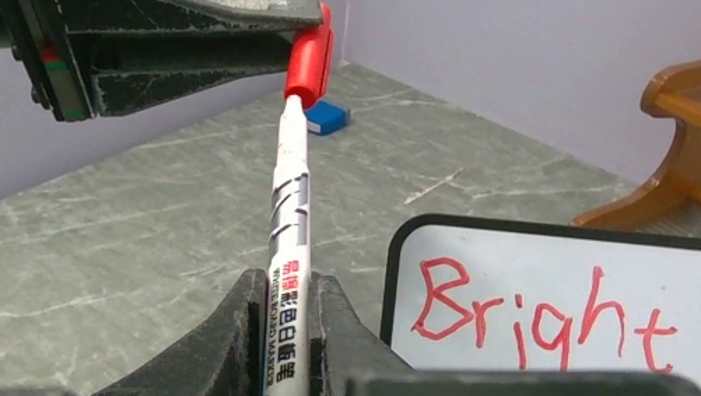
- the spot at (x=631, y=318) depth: 0.28 m
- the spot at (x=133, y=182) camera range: 0.63 m
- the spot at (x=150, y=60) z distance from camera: 0.20 m
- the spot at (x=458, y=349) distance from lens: 0.29 m
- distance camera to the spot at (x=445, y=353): 0.29 m
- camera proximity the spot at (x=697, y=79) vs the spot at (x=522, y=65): the spot at (x=697, y=79)
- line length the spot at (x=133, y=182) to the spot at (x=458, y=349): 0.45 m
